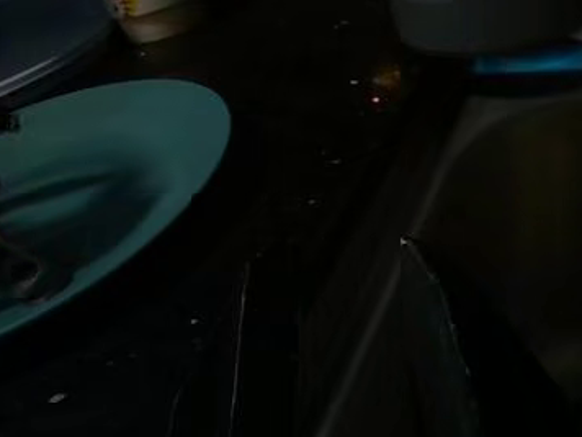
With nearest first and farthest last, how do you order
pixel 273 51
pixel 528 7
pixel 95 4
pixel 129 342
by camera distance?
pixel 129 342 < pixel 528 7 < pixel 273 51 < pixel 95 4

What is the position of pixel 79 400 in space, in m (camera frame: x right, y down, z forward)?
(-0.062, 0.053, 0.199)

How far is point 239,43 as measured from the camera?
0.45m

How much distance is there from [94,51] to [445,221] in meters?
0.34

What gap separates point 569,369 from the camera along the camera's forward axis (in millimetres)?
417

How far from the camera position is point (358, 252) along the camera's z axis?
0.840 feet

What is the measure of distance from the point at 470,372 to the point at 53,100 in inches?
14.81

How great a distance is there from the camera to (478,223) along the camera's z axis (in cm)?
33.6

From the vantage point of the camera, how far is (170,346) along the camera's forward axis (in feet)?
0.69

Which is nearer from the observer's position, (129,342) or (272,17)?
(129,342)

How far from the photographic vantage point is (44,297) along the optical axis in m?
0.24

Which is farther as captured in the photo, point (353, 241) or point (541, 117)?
point (541, 117)

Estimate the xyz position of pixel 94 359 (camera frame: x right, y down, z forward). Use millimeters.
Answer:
(-62, 44, 213)

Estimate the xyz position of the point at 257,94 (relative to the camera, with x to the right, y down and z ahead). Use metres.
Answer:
(-0.019, -0.071, 0.368)

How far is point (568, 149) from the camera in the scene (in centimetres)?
35.0

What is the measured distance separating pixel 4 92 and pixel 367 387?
370 millimetres

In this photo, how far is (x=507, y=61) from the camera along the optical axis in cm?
35.8

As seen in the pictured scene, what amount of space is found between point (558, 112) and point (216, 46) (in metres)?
0.24

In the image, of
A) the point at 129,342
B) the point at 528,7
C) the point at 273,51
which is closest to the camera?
the point at 129,342

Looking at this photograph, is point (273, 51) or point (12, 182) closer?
point (12, 182)

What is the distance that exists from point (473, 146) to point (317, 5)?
0.657 feet

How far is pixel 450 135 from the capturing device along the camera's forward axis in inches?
13.39

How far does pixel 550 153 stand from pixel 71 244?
0.811ft
